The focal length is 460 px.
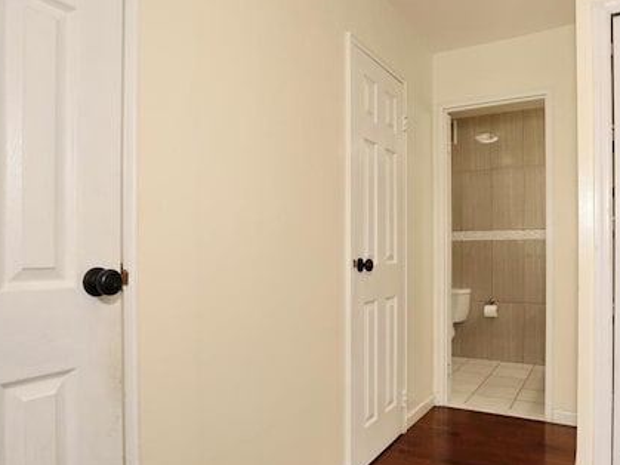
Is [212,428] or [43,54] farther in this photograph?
[212,428]

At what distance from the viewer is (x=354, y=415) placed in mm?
2210

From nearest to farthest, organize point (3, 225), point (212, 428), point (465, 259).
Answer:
point (3, 225)
point (212, 428)
point (465, 259)

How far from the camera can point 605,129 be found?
1.90 m

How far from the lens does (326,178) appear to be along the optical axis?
2094mm

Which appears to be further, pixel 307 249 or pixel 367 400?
pixel 367 400

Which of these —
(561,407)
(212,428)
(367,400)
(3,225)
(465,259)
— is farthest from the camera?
(465,259)

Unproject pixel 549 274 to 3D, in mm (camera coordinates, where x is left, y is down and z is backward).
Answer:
(-1576, 276, -2887)

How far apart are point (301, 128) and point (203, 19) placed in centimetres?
57

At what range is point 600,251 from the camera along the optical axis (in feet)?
6.23

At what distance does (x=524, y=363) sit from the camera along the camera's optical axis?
13.7 feet

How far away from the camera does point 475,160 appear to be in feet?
14.8

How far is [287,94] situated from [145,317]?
103 centimetres

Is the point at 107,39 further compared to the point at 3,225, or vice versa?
the point at 107,39

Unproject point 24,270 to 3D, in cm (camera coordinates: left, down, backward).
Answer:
(61, 8, -108)

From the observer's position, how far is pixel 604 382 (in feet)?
6.12

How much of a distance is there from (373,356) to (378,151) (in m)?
1.10

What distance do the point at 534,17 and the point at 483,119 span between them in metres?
1.73

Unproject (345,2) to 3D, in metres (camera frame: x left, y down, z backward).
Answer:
(-0.18, -1.11, -2.29)

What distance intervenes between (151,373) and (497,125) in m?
4.08

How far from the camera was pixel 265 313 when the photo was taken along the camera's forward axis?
5.67 feet

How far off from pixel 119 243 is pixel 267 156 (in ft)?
2.24

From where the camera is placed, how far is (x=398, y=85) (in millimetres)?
2807
